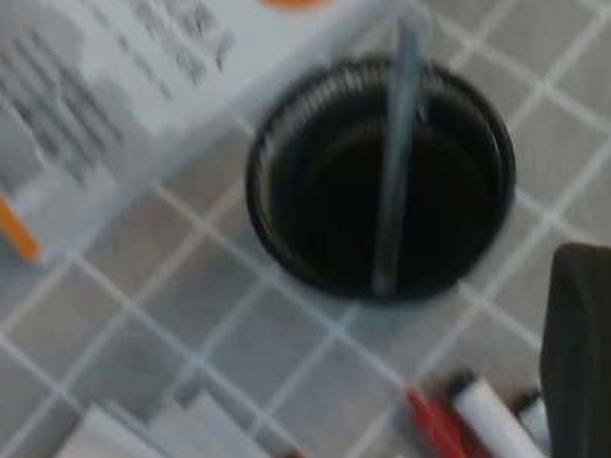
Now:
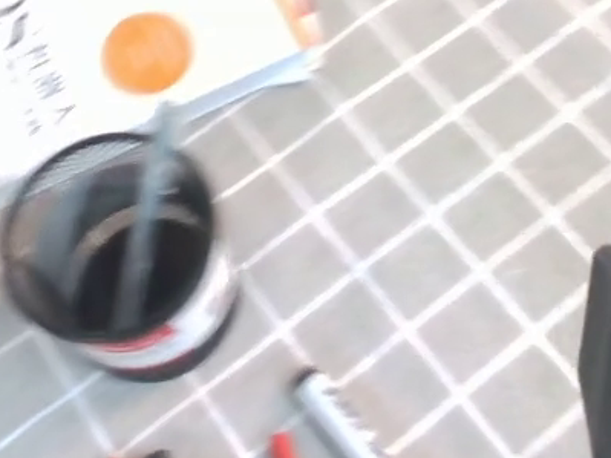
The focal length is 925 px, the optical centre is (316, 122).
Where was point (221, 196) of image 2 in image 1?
hidden
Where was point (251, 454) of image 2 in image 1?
hidden
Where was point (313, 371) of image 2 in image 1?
hidden
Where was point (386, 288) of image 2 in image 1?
out of view
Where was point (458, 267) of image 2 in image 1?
out of view
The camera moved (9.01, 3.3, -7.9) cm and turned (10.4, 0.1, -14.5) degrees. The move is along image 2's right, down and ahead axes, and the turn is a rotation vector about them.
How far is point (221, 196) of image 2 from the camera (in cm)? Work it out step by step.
Same point in image 1: hidden, so can't triangulate
Estimated depth: about 48.8 cm
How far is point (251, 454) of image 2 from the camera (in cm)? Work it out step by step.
Same point in image 1: hidden, so can't triangulate
Estimated depth: about 43.1 cm
